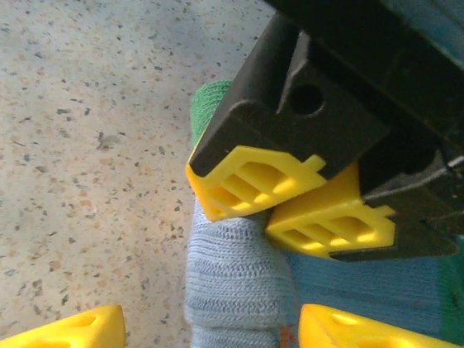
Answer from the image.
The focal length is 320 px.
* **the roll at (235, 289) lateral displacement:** 0.7 cm right.
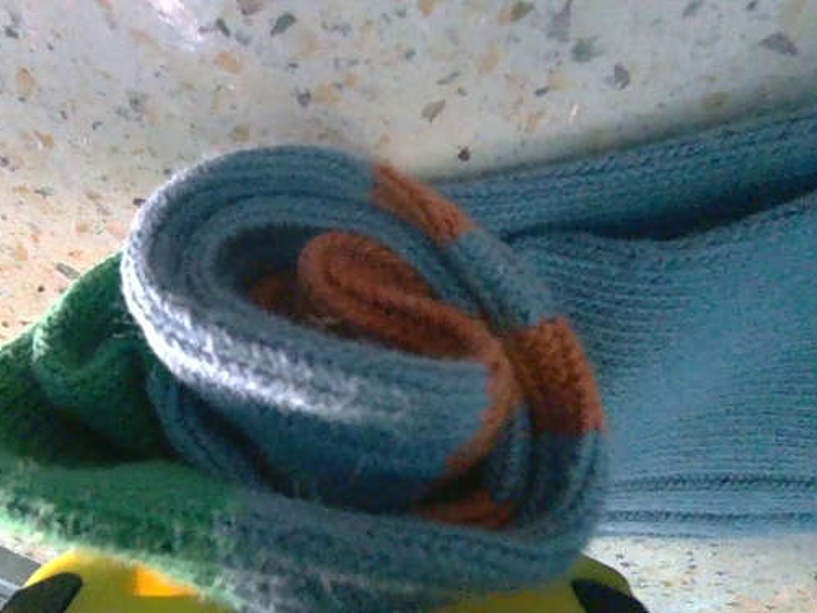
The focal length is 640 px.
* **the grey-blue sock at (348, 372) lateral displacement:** 0.2 cm right.
